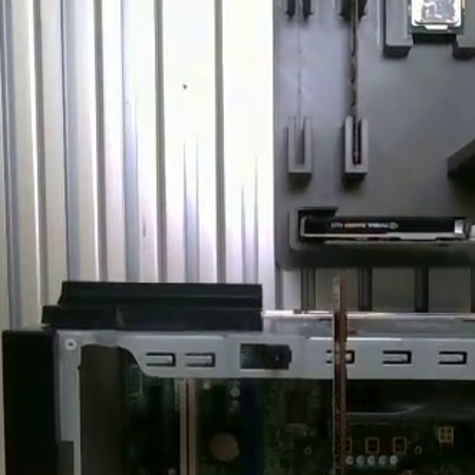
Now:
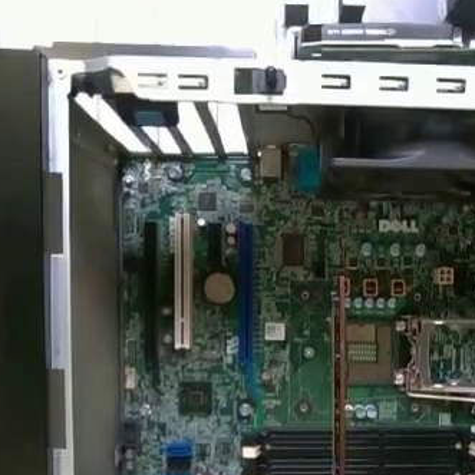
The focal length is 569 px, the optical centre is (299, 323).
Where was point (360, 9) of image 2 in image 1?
[362, 175]
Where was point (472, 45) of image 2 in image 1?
[473, 234]
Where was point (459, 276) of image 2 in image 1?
[460, 434]
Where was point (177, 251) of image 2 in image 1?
[182, 415]
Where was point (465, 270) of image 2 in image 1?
[466, 428]
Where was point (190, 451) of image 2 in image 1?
out of view
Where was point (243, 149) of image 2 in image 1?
hidden
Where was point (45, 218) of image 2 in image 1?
out of view
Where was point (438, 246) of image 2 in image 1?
hidden
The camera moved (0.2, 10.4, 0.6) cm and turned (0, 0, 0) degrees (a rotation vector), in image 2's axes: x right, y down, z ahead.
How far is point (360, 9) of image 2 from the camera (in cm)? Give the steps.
In image 1: (362, 175)
Lens distortion: small
Without the rotation = (362, 175) rotated by (0, 0, 0) degrees = (362, 175)
Parallax in y = 175 - 9 = 166 px
Pixels from centre = 175 - 323 = -148 px
Depth = (focal length × move down - pixels from centre × move ahead) / parallax = (569 × 10.4 - (-148) × 0.6) / 166 = (5917.6 - (-88.8)) / 166 = 6006.4 / 166 = 36.2 cm
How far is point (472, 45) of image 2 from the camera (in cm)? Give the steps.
In image 1: (473, 234)
Lens distortion: small
Without the rotation = (473, 234) rotated by (0, 0, 0) degrees = (473, 234)
Parallax in y = 234 - 45 = 189 px
Pixels from centre = 234 - 323 = -89 px
Depth = (focal length × move down - pixels from centre × move ahead) / parallax = (569 × 10.4 - (-89) × 0.6) / 189 = (5917.6 - (-53.4)) / 189 = 5971 / 189 = 31.6 cm
